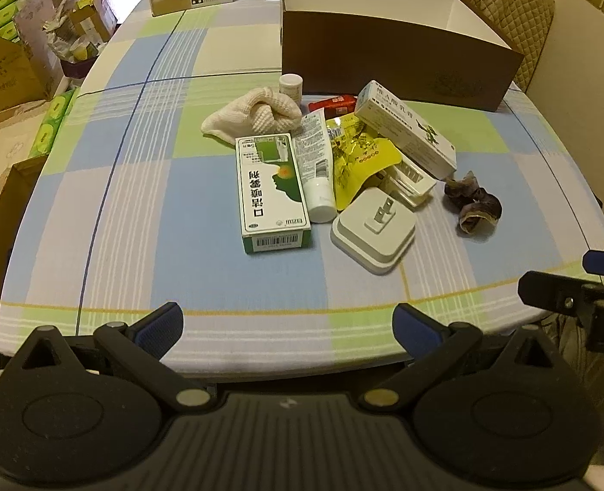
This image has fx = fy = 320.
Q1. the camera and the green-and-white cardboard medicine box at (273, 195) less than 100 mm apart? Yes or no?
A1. no

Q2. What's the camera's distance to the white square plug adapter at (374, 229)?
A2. 261 mm

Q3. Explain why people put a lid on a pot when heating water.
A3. A lid traps heat and steam, so the water boils sooner and uses less energy.

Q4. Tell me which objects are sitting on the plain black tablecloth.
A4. The tablecloth isn't plain black; it's checked in pale blue, green and white.

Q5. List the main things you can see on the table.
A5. There are white and green boxes, a white tube, a yellow packet, a small white container, a cream knitted cloth, white plug-like devices, a dark shrivelled object, a small red packet and a large brown box.

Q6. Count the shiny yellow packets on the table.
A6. Just one.

